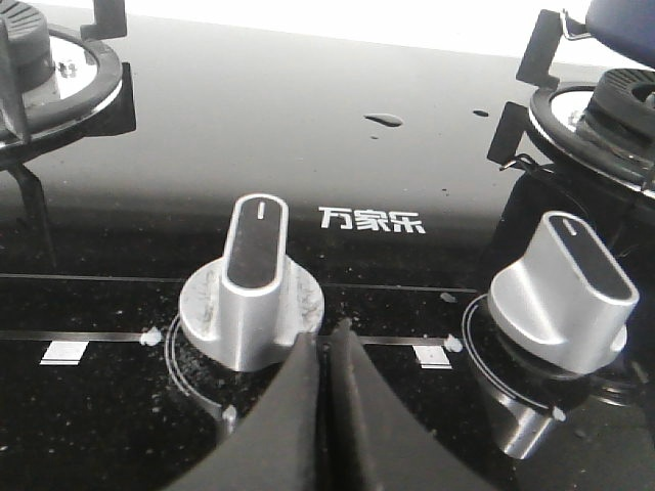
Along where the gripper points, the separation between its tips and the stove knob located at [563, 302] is four centimetres.
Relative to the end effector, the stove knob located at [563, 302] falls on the right.
